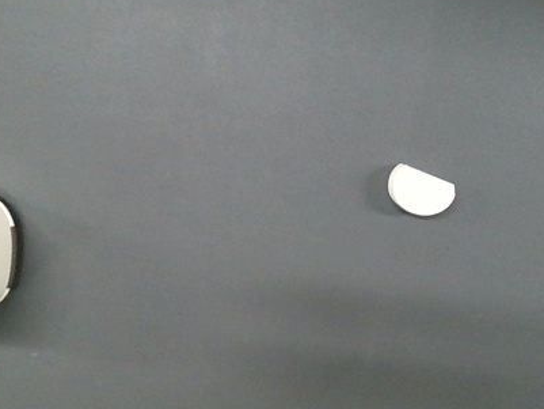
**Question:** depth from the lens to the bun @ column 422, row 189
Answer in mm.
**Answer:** It's 531 millimeters away.

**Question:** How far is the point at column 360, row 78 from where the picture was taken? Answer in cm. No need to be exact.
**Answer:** Around 54 centimeters.

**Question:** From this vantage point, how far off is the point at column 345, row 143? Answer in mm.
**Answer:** Its depth is about 550 millimeters.

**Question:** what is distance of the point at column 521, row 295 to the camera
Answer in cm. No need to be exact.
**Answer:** 56 centimeters or so.

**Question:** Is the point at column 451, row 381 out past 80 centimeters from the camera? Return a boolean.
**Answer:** false

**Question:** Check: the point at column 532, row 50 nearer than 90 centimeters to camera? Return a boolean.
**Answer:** true

